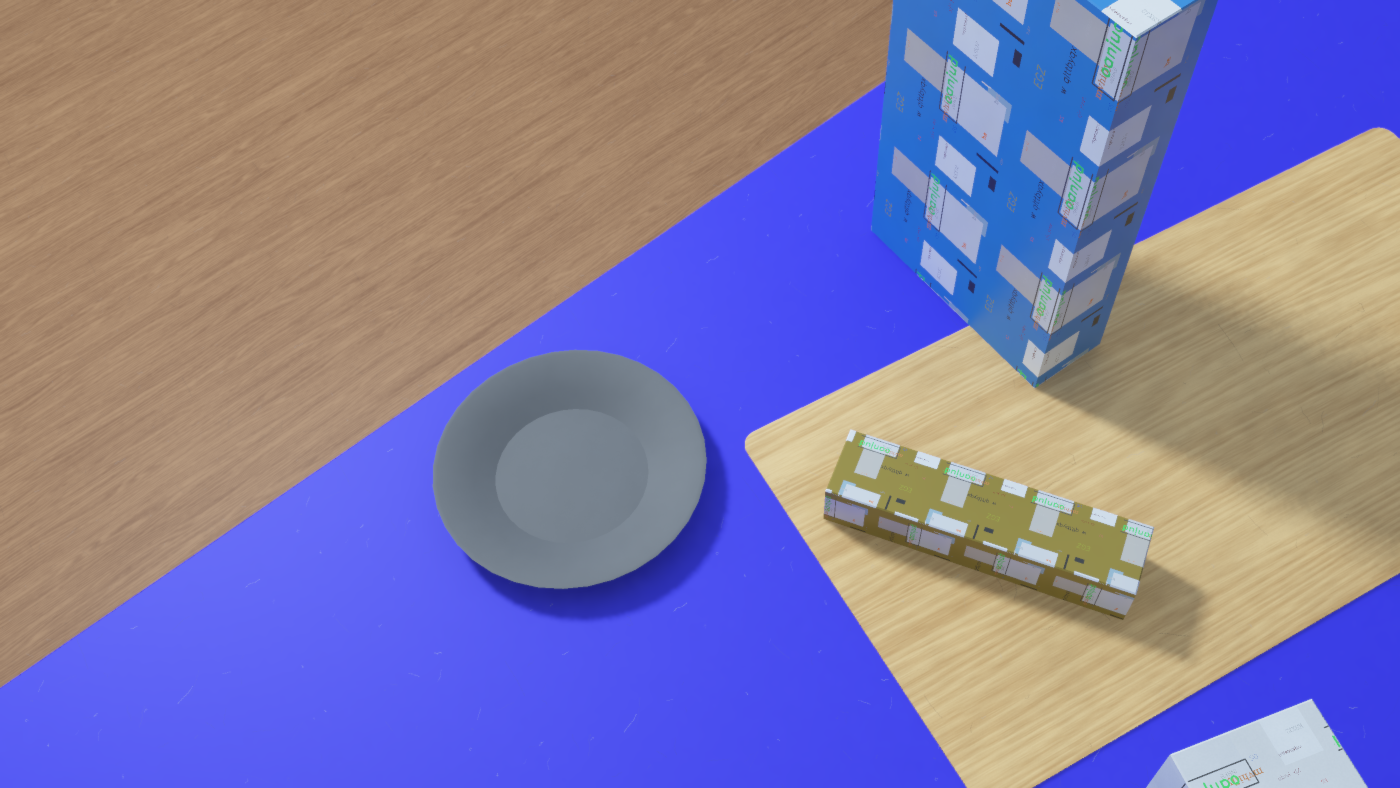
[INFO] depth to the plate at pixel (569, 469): 94.4 cm
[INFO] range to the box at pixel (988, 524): 87.1 cm
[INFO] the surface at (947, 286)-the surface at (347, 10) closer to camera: the surface at (947, 286)
